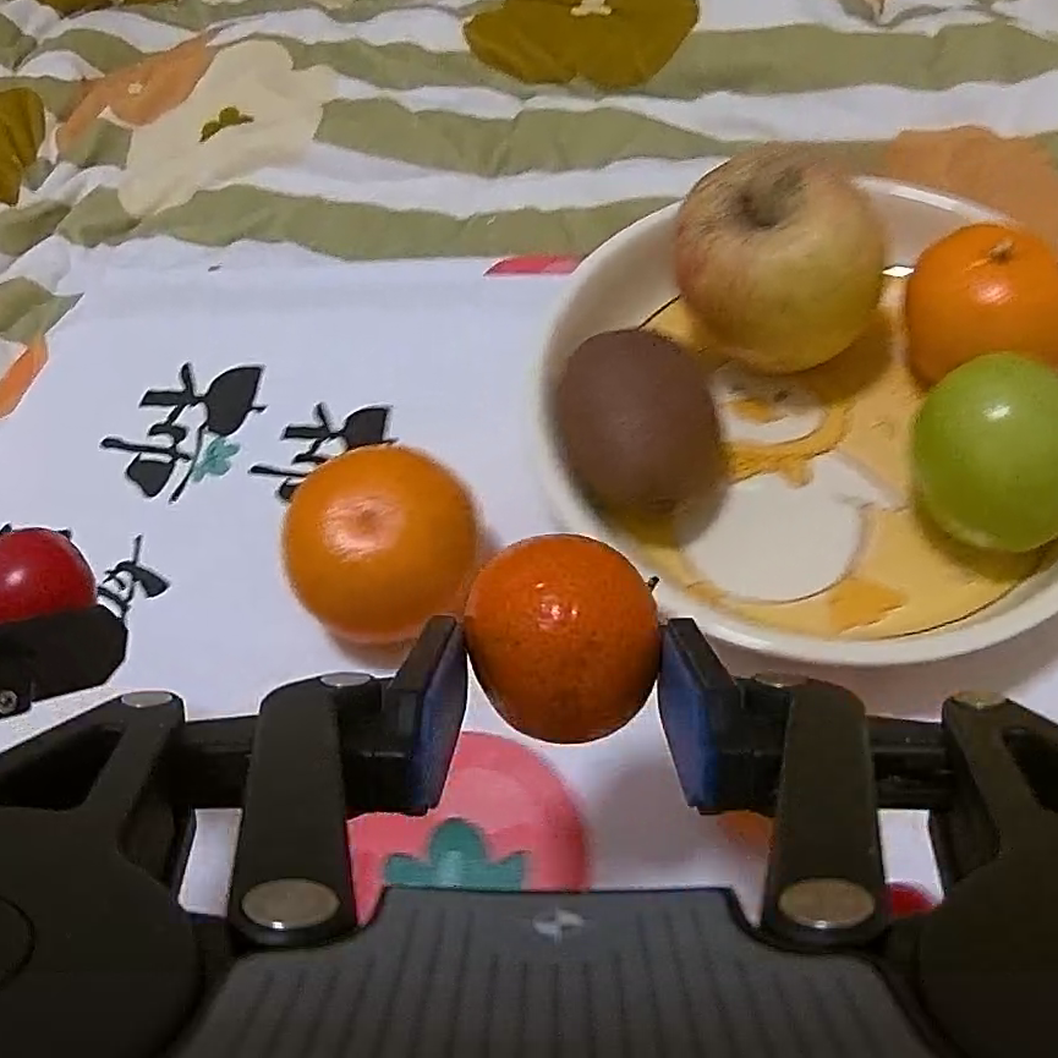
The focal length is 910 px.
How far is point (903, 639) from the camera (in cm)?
22.9
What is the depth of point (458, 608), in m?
0.257
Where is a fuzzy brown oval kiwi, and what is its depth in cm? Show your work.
Location: (636, 440)
Edges: (554, 444), (715, 407)
Apparent span = √((715 − 554)² + (444 − 407)²) = 165 px
True span ≈ 4.9 cm
Depth = focal length × true span / apparent span = 910 × 4.9 / 165 = 27.0 cm
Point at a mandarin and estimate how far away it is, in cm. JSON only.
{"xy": [991, 301], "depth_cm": 25.7}
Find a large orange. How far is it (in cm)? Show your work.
Location: (378, 543)
Edges: (296, 599), (466, 488)
Apparent span = √((466 − 296)² + (599 − 488)²) = 203 px
True span ≈ 5.9 cm
Depth = focal length × true span / apparent span = 910 × 5.9 / 203 = 26.4 cm
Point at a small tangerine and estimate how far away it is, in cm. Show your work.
Location: (563, 636)
Edges: (544, 536), (585, 743)
Apparent span = √((585 − 544)² + (743 − 536)²) = 211 px
True span ≈ 3.3 cm
Depth = focal length × true span / apparent span = 910 × 3.3 / 211 = 14.2 cm
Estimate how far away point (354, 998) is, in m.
0.048
